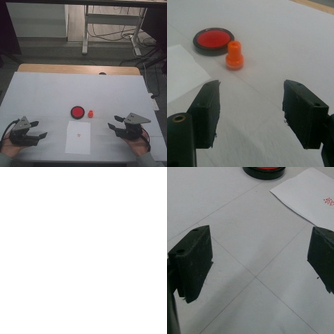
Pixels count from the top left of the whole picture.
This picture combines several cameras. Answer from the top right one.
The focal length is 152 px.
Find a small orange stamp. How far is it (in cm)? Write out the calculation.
Location: (234, 55)
Edge pixels: (234, 40), (234, 69)
Size in the image = 69 - 40 = 29 px
True size: about 4.0 cm
Depth = focal length * true size / size in the image = 152 * 4.0 / 29 = 21.0 cm
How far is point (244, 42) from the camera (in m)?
0.267
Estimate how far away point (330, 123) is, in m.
0.067
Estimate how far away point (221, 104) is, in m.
0.180
